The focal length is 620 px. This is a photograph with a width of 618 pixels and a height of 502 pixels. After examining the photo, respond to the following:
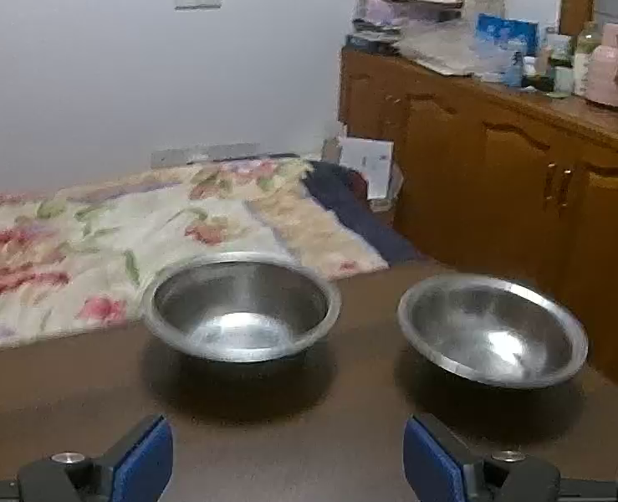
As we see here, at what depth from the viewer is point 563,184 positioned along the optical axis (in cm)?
150.2

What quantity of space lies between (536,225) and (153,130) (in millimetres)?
1352

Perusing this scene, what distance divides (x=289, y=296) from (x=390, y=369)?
0.090 meters

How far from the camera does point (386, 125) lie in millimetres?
2204

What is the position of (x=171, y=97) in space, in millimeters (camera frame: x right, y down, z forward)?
(-493, -555, 2161)

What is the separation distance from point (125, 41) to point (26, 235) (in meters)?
1.072

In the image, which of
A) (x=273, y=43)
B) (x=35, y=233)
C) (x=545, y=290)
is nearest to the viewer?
(x=35, y=233)

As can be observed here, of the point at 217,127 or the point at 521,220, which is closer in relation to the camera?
the point at 521,220

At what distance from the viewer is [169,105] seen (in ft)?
7.108

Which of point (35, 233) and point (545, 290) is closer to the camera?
point (35, 233)

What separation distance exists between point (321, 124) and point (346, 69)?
24.5 cm

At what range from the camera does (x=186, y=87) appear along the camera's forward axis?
7.128 ft

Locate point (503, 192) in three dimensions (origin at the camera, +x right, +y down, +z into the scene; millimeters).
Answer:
(552, -171, 1714)

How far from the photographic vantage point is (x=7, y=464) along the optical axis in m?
0.310

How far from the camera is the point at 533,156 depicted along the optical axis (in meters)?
1.585

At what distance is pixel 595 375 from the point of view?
1.393ft

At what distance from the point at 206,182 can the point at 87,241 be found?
14.77 inches

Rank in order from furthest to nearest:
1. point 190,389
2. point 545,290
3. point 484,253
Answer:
point 484,253 → point 545,290 → point 190,389

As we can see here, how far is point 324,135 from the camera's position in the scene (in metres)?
2.498

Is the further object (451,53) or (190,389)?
(451,53)

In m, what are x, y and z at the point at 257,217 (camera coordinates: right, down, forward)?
(-0.109, -0.071, 1.339)

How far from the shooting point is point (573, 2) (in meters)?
1.812

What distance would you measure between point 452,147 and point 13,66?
1.458 metres
